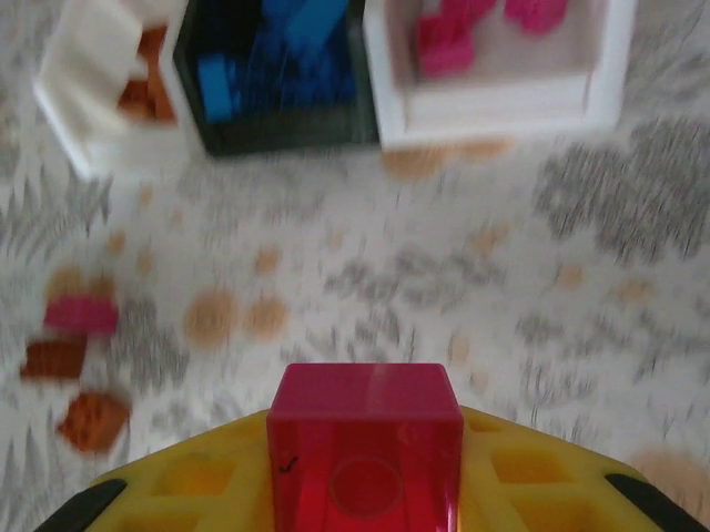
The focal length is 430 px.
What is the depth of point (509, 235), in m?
0.239
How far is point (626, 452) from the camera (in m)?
0.192
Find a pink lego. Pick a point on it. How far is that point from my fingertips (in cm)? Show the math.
Where the fingertips would meet: at (363, 430), depth ~ 9.3 cm
Pink lego: at (84, 315), depth ~ 28.7 cm
Ahead = object depth - fingertip depth = 28.7 - 9.3 = 19.4 cm
Right of the fingertips ~ -18.4 cm
Down from the fingertips ~ -0.2 cm
Distance = sqrt(ahead**2 + right**2 + down**2) = sqrt(19.4**2 + (-18.4)**2 + (-0.2)**2) = 26.7 cm
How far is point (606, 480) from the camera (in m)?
0.061
